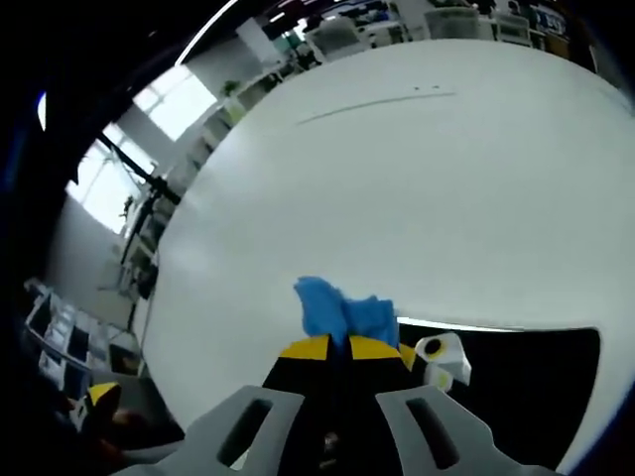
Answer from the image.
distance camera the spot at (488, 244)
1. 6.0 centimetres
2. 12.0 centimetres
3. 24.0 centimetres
2.
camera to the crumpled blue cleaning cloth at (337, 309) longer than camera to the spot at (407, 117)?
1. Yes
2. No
2.
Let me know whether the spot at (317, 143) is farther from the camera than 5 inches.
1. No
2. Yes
2.
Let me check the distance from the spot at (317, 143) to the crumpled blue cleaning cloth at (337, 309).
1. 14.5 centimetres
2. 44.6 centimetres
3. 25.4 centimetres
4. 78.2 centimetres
3.
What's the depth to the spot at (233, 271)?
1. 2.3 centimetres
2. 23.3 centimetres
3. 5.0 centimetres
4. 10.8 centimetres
2.
